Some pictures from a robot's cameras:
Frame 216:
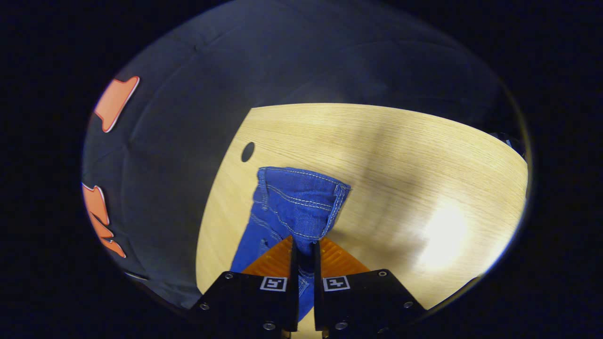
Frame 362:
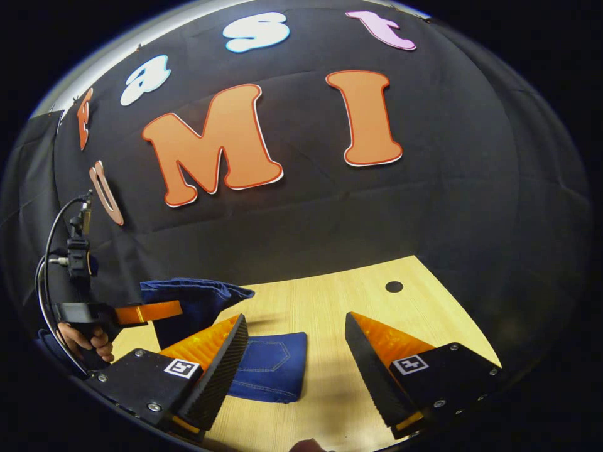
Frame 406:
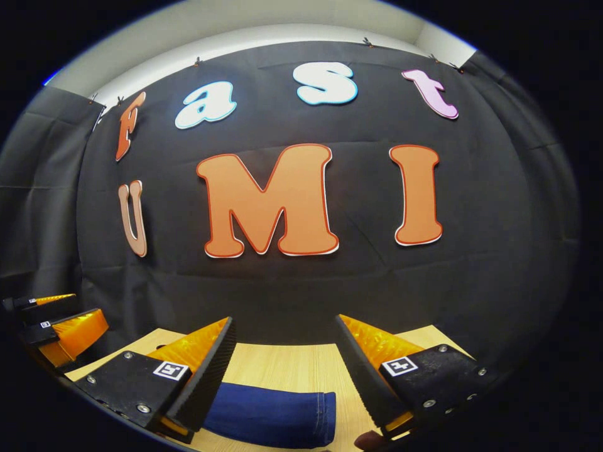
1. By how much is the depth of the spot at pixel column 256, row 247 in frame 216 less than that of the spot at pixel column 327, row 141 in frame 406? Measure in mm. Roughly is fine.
277 millimetres.
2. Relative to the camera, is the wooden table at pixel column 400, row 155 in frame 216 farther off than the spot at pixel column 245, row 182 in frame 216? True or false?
False.
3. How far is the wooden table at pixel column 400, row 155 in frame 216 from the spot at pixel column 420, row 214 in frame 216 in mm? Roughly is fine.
79 millimetres.
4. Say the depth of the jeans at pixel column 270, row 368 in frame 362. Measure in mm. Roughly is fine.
325 millimetres.
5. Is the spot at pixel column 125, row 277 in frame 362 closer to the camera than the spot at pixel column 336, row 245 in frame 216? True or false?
False.
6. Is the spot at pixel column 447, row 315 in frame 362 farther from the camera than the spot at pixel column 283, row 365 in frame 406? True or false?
False.
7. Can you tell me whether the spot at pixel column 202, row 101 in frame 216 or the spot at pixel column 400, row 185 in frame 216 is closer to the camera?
The spot at pixel column 400, row 185 in frame 216.
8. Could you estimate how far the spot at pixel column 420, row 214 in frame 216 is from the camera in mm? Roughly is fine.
114 millimetres.
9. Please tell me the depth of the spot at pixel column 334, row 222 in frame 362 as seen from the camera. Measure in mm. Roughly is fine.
578 millimetres.
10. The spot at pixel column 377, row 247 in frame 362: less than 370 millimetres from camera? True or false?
False.
